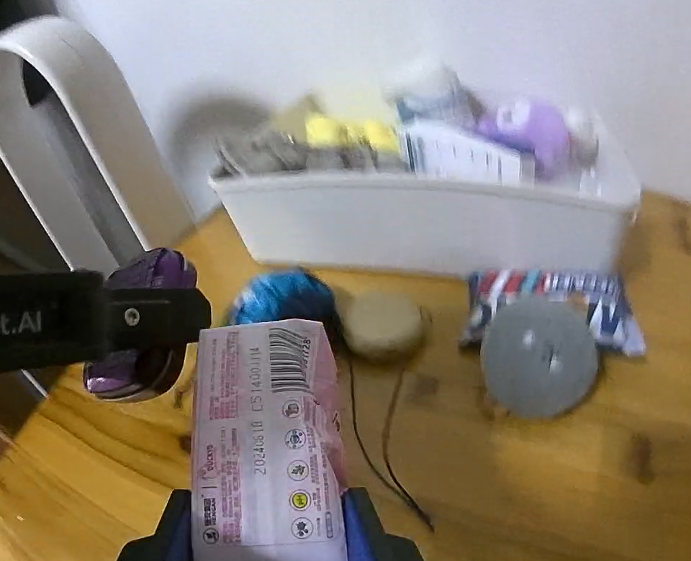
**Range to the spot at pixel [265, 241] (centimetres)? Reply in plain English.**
The depth of the spot at pixel [265, 241] is 37 centimetres.

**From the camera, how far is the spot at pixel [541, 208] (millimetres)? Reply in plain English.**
The spot at pixel [541, 208] sits 271 millimetres from the camera.

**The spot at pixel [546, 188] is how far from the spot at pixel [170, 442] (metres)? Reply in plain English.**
Between the spot at pixel [170, 442] and the spot at pixel [546, 188], the distance is 0.30 metres.

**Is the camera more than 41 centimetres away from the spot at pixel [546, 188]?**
no

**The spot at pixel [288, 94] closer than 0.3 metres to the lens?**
no

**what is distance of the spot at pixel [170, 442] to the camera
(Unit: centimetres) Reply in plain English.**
Seen from the camera, the spot at pixel [170, 442] lies at a depth of 27 centimetres.

